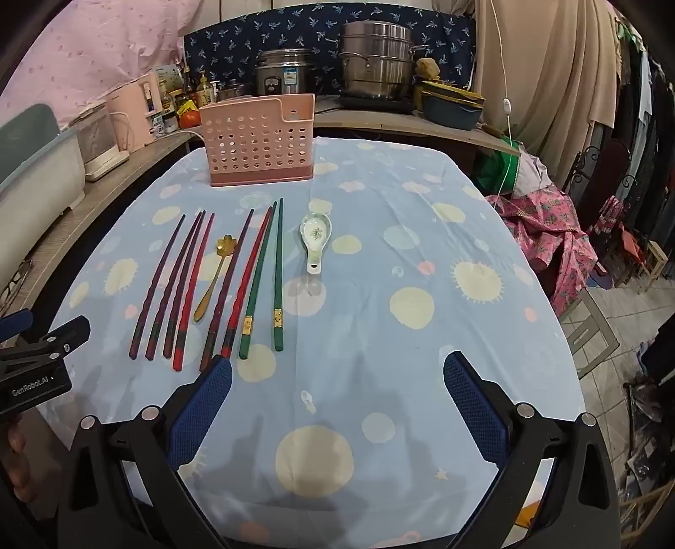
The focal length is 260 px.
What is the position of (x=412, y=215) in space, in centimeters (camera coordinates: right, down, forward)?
(10.1, -9.4, 34.5)

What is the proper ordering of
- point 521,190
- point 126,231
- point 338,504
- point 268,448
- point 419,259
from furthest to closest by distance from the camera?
point 521,190 > point 126,231 > point 419,259 > point 268,448 > point 338,504

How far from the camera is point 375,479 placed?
0.14 m

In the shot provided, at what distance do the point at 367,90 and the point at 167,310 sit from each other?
91.3 centimetres

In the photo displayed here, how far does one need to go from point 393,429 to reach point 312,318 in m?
0.12

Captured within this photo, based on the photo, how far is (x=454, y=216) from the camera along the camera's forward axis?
0.35m

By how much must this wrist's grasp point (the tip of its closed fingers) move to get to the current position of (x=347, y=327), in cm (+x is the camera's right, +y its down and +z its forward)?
(0.6, 0.1, 9.6)

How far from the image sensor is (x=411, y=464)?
0.14 metres

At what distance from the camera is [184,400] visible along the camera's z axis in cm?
7.1

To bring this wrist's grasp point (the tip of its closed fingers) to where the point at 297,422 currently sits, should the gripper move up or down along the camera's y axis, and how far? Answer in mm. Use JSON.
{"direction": "down", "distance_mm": 63}

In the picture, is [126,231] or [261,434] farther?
[126,231]

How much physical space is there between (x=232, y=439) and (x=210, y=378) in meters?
0.10

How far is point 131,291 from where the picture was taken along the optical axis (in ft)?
0.79

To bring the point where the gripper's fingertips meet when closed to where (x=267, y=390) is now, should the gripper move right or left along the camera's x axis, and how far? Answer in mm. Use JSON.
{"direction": "left", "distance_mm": 56}

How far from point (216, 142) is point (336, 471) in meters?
0.45

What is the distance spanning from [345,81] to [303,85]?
0.18 m

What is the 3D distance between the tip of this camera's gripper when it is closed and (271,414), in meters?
0.09

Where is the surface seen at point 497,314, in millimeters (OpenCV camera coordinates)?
(165, 32, 236)

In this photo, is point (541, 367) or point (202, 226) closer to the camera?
point (541, 367)

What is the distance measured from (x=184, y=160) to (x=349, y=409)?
2.056 ft

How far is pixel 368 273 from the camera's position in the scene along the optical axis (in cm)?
26.9

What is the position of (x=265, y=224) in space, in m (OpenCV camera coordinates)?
(-0.095, -0.076, 0.321)

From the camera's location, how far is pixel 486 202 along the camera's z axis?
0.40 m

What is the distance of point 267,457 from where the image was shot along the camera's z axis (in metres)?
0.15

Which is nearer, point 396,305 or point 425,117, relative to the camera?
point 396,305

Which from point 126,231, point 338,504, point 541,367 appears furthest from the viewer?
point 126,231

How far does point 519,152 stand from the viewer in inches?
25.48
